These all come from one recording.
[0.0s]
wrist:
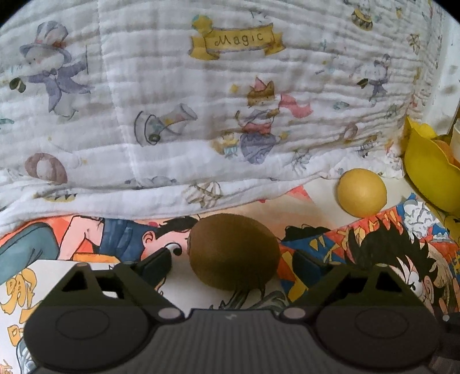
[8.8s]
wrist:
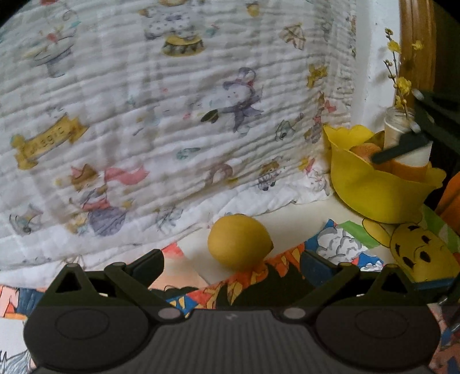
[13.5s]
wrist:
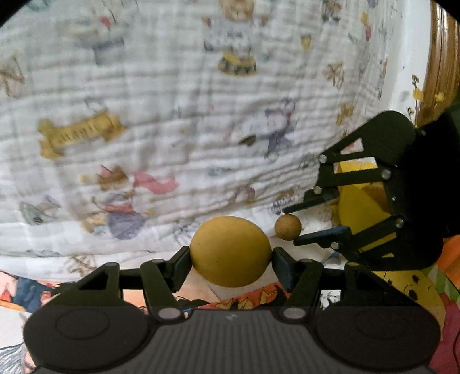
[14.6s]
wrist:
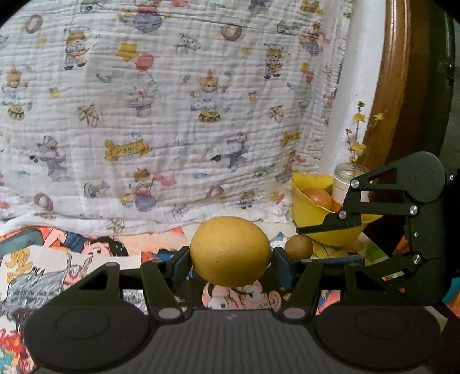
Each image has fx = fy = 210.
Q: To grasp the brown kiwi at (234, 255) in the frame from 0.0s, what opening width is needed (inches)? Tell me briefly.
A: That'd be about 2.5 in.
